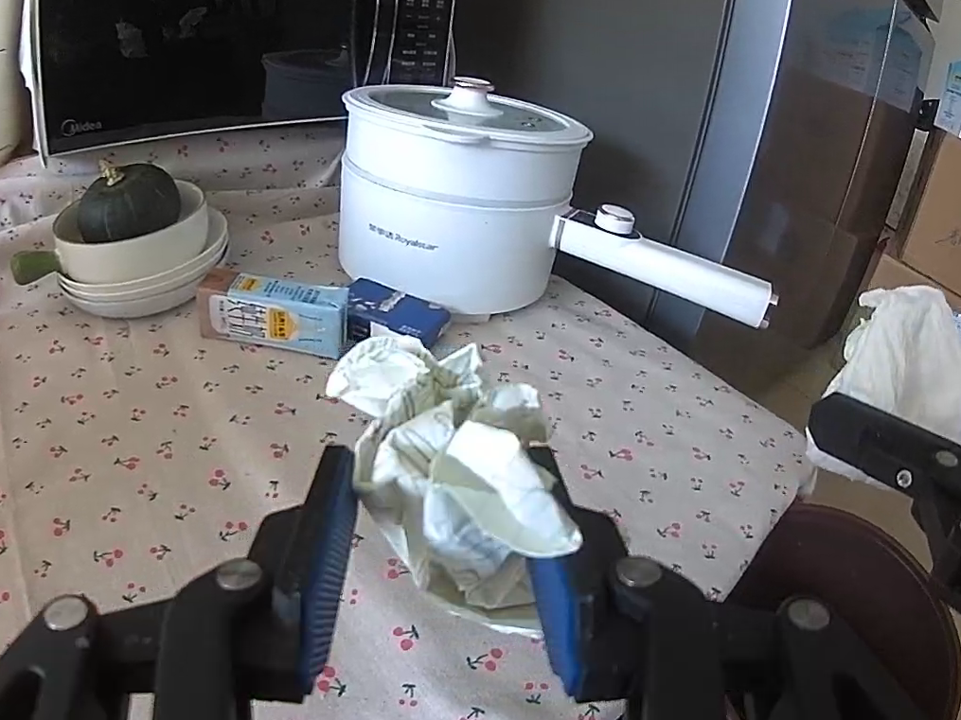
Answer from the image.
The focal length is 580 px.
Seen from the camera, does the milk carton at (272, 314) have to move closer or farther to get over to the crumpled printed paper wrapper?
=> Closer
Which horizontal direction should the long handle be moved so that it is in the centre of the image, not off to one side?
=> Left
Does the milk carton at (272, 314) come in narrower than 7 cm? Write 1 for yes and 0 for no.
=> 1
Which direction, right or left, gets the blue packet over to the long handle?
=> Right
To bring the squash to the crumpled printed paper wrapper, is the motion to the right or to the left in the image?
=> Right
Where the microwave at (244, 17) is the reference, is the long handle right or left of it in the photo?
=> Right
